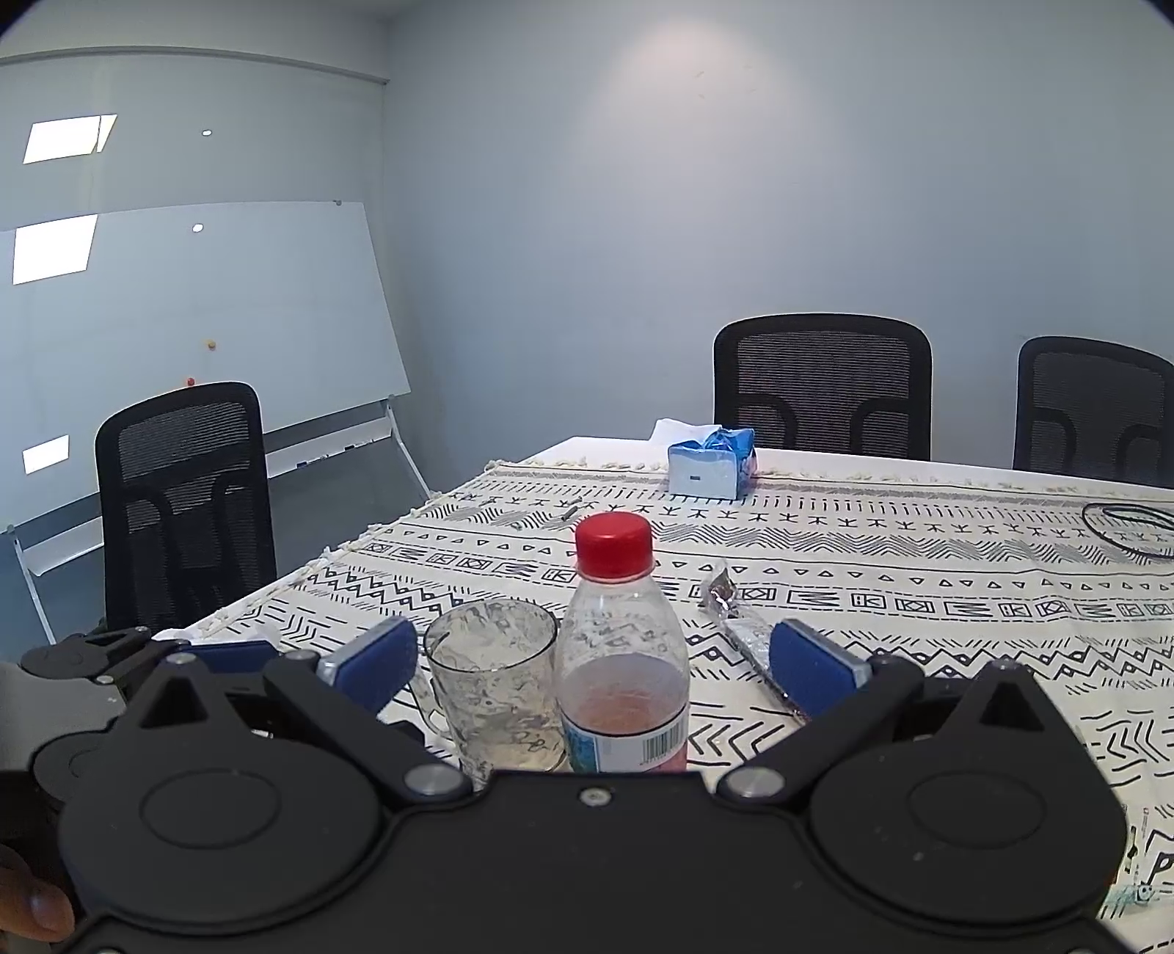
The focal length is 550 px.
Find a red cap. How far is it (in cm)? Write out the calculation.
Position in the image: (613, 544)
Edges: (576, 549), (652, 543)
Size in pixels = sqrt((652 - 576)**2 + (549 - 543)**2) = 76 px
Real size ~ 3.0 cm
Depth = focal length * real size / size in pixels = 550 * 3.0 / 76 = 21.7 cm
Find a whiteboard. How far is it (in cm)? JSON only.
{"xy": [279, 282], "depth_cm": 164.3}
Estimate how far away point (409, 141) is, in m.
2.001
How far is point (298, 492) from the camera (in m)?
1.799
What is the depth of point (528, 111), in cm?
173.1
